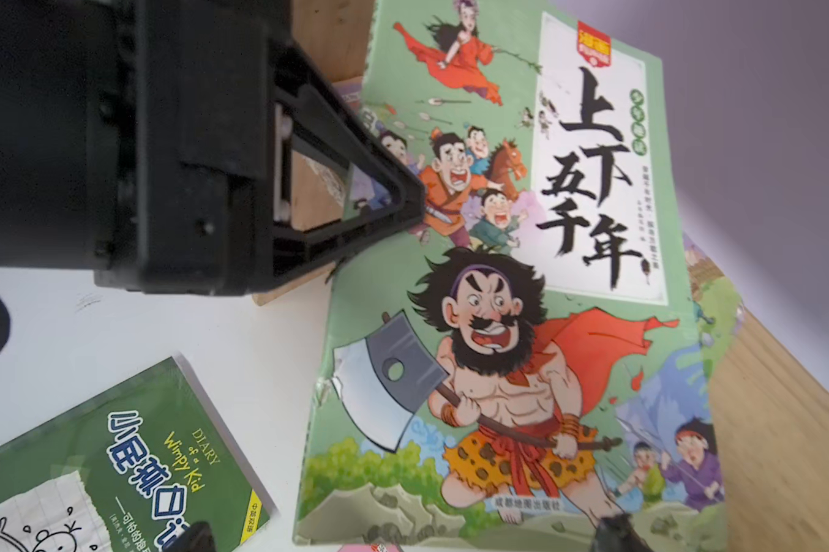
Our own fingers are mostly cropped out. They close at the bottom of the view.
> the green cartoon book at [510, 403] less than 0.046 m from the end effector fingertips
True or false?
False.
